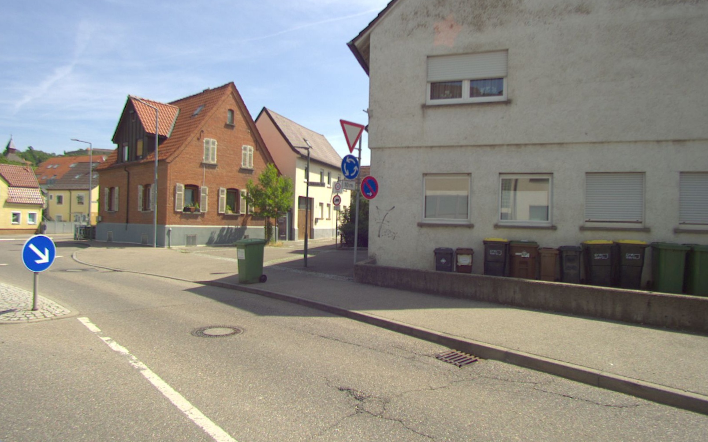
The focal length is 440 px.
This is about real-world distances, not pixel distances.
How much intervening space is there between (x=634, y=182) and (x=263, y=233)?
865 inches

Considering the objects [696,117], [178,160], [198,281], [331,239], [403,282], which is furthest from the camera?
[331,239]

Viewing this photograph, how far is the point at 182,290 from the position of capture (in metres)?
10.8

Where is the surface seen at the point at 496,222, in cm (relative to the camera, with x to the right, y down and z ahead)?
(351, 3, 1112)

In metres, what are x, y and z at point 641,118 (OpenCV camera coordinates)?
(6.50, -2.27, 10.35)

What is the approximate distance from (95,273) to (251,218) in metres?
12.9

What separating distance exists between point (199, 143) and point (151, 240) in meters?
5.99

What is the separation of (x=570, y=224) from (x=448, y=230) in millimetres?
2780

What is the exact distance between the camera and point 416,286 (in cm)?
924

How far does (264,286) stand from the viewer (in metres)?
10.6

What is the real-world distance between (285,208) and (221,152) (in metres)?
5.11

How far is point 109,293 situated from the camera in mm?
9944

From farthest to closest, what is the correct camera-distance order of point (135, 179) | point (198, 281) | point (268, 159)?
point (268, 159), point (135, 179), point (198, 281)

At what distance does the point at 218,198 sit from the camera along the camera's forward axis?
2593 centimetres

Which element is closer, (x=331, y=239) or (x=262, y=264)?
(x=262, y=264)

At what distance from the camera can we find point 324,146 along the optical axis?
4161 cm

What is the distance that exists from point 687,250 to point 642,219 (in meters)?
1.17

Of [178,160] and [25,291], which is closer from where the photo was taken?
[25,291]

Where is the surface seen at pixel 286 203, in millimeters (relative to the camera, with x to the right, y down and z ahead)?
(-4155, -1053, 26653)

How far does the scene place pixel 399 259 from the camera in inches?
461

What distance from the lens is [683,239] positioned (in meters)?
10.2

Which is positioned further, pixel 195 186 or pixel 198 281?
pixel 195 186

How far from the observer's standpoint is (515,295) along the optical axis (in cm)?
783
